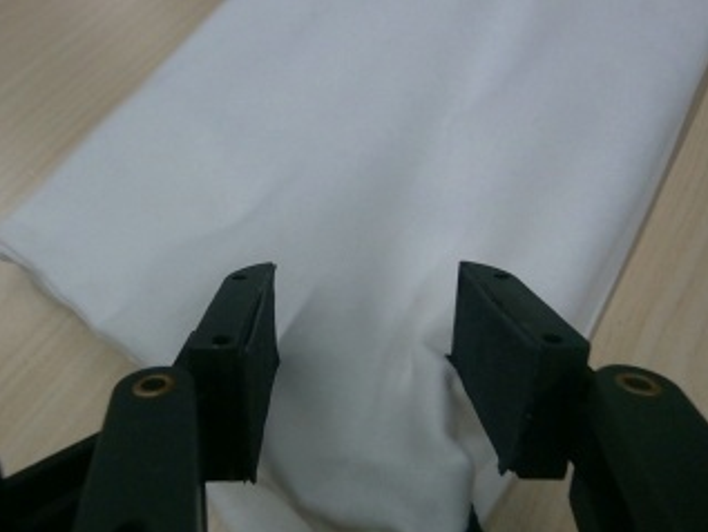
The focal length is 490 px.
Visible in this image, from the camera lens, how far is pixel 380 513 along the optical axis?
0.090 meters

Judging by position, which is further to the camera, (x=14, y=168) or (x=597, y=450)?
(x=14, y=168)

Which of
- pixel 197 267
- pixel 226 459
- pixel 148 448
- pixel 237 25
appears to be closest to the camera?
pixel 148 448

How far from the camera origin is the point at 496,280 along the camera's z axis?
0.096 m

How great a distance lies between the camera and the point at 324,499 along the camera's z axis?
93 millimetres

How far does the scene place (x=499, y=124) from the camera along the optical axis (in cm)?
16.7

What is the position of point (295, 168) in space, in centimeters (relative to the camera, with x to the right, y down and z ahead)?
(-2.0, -3.4, 16.7)

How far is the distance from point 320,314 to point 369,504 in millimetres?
48

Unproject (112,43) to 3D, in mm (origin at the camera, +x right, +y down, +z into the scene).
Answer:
(-122, -112, 235)

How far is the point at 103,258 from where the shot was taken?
0.511 ft

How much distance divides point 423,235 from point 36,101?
196 millimetres

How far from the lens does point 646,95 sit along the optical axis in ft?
0.541

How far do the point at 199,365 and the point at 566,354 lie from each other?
54 millimetres

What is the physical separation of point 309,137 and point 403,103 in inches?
1.42

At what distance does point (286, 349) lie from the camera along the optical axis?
12.0cm

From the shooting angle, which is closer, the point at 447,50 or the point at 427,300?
the point at 427,300

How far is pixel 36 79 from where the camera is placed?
225mm

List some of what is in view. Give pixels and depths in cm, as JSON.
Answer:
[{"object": "cloth", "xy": [414, 141], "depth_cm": 16.6}]
